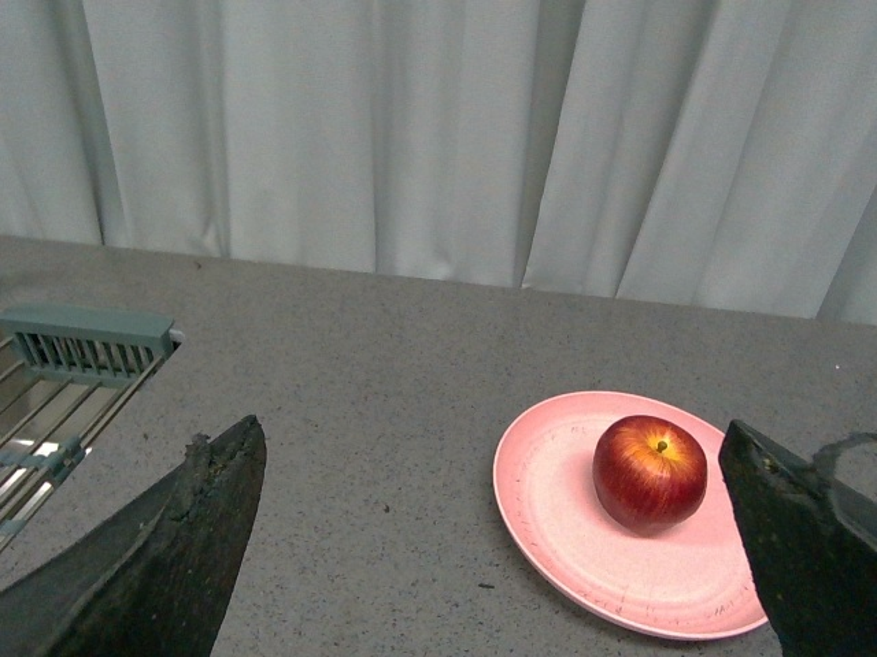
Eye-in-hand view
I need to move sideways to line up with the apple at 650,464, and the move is 13.9 cm to the right.
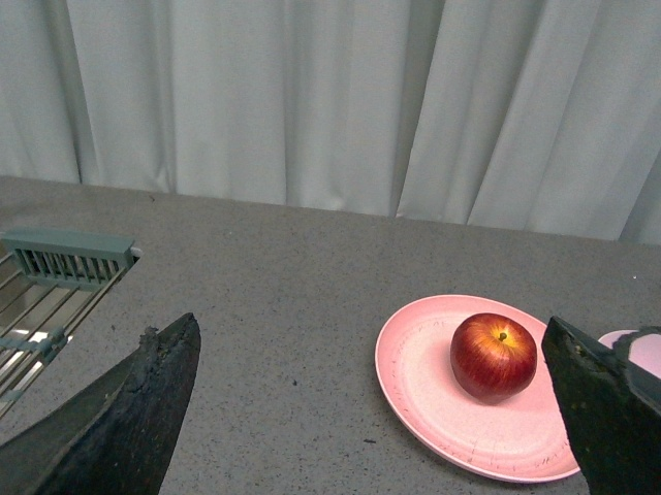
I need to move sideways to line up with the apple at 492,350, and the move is 14.1 cm to the right.
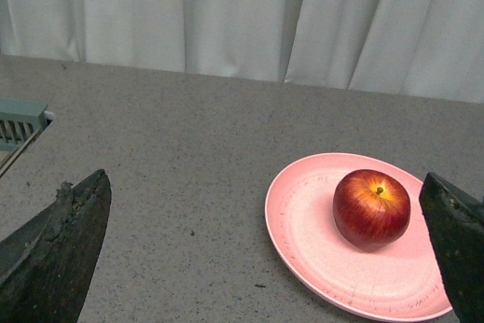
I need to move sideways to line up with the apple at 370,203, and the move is 13.7 cm to the right.
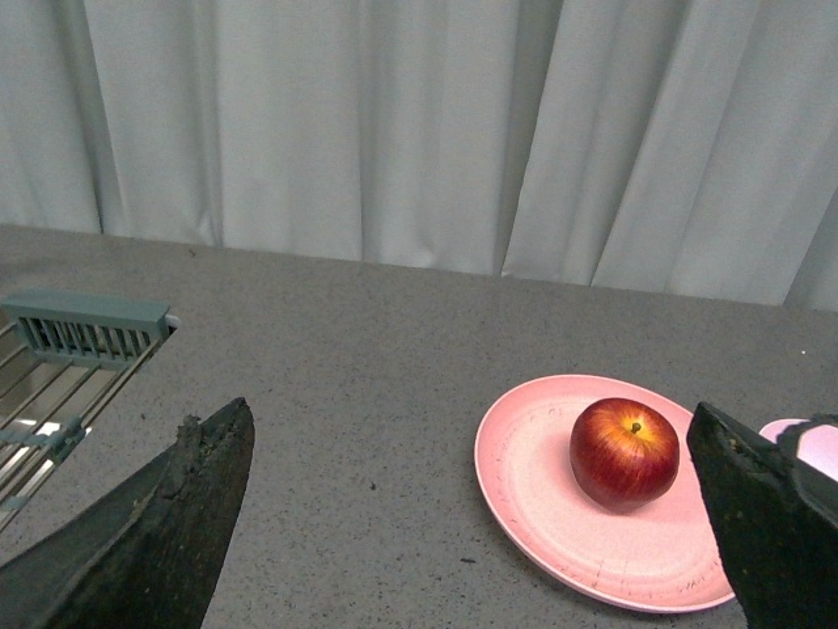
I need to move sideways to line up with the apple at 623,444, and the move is 14.1 cm to the right.
